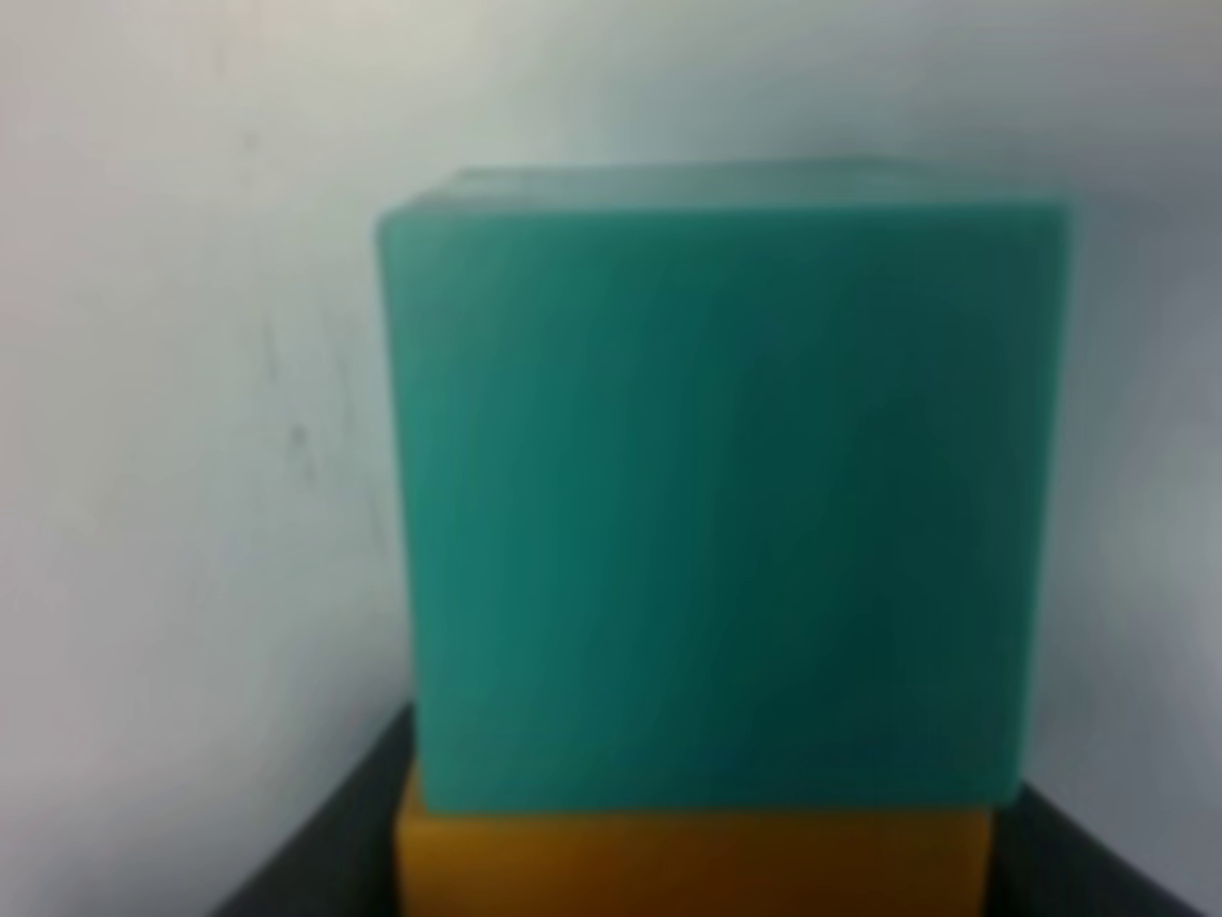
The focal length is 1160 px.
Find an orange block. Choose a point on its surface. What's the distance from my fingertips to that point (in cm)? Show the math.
Where the fingertips would meet: at (639, 749), depth ≈ 12.0 cm
Orange block: at (850, 864), depth ≈ 9.4 cm
Forward = object depth - fingertip depth = 9.4 - 12.0 = -2.6 cm
Right of the fingertips ≈ 1.6 cm
Down from the fingertips ≈ 0.3 cm
Total distance = √(forward² + right² + down²) = √((-2.6)² + 1.6² + 0.3²) = 3.1 cm
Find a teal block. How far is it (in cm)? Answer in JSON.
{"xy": [722, 411], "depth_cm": 8.0}
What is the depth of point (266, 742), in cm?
10.6
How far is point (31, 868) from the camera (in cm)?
14.1
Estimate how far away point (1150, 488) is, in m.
0.136
